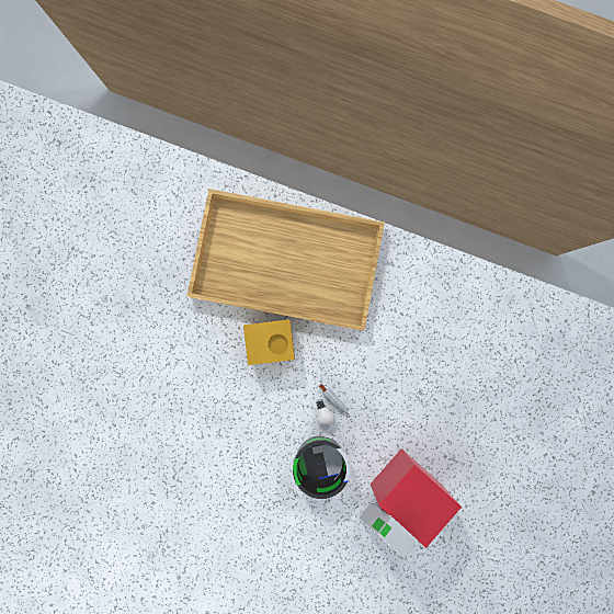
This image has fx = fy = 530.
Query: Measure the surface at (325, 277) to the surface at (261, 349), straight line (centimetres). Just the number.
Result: 14
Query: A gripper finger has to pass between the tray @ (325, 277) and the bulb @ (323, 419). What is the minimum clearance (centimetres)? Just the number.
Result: 10
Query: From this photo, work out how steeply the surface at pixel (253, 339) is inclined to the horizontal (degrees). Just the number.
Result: 0
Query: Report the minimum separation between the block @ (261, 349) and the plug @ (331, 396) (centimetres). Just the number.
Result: 5
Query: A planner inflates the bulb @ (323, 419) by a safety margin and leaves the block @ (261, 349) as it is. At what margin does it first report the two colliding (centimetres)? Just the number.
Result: 7
